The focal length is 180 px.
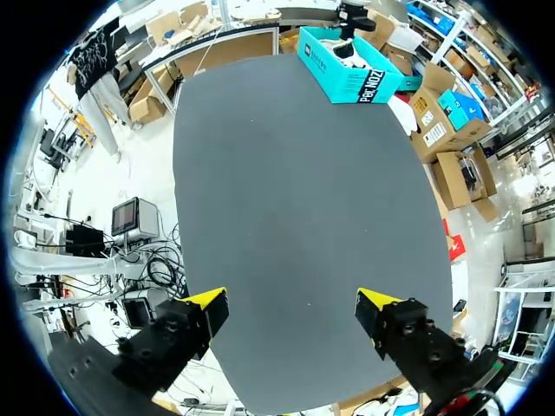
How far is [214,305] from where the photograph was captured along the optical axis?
9.9 centimetres

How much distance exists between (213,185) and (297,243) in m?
0.232

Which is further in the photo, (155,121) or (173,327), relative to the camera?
(155,121)

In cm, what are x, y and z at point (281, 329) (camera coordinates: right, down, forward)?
(-1.8, 23.1, 34.0)

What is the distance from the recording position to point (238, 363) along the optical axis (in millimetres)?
318

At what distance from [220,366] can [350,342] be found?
0.317 metres

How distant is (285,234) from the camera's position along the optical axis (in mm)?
377

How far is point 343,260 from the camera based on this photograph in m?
0.372

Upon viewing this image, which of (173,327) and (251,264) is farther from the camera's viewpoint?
(251,264)

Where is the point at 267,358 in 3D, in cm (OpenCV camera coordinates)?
(-5.0, 30.9, 32.5)

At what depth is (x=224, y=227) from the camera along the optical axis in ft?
1.228

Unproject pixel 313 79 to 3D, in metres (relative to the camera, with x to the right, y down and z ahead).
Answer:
(0.080, -0.478, 0.473)

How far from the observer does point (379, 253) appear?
37.9 cm

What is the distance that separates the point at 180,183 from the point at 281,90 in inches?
15.66

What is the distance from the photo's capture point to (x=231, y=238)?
371 mm

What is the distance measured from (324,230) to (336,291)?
133mm

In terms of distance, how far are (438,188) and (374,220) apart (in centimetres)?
149.4

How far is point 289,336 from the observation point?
33.8cm

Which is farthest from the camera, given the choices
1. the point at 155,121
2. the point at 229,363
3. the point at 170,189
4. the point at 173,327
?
the point at 155,121

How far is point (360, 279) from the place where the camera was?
367 millimetres

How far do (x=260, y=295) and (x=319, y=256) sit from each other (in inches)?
5.76

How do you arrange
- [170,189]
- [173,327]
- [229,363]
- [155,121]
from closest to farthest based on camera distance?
[173,327] < [229,363] < [170,189] < [155,121]

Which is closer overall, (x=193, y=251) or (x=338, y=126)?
(x=193, y=251)
